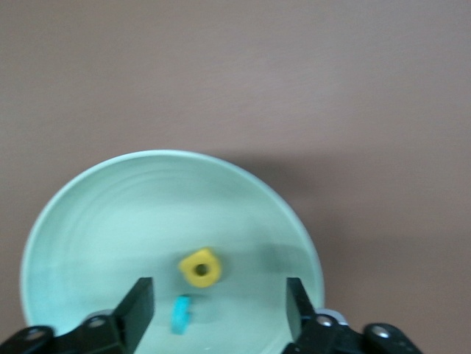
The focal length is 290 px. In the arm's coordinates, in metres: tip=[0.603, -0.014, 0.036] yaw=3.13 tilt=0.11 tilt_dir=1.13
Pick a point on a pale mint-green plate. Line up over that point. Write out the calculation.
Pale mint-green plate: at (123, 223)
Where the gripper would land: (225, 259)
Offset right in the picture ≈ -0.071 m
Offset up in the picture ≈ 0.026 m
Picture right, in the arm's axes = (cos(yaw), sin(yaw)) = (cos(3.13), sin(3.13)) = (-1.000, 0.012)
Picture up, in the arm's axes = (-sin(yaw), cos(yaw)) = (-0.012, -1.000)
Move = offset right × picture right + offset up × picture up = -0.071 × (-1.000, 0.012) + 0.026 × (-0.012, -1.000) = (0.071, -0.027) m
Goal = tip + move = (0.603, -0.014) + (0.071, -0.027) = (0.674, -0.041) m
Length of the move = √(0.071² + (-0.027)²) = 0.076 m
Already lined up (within 0.02 m)? 0.076 ≥ 0.02, so no
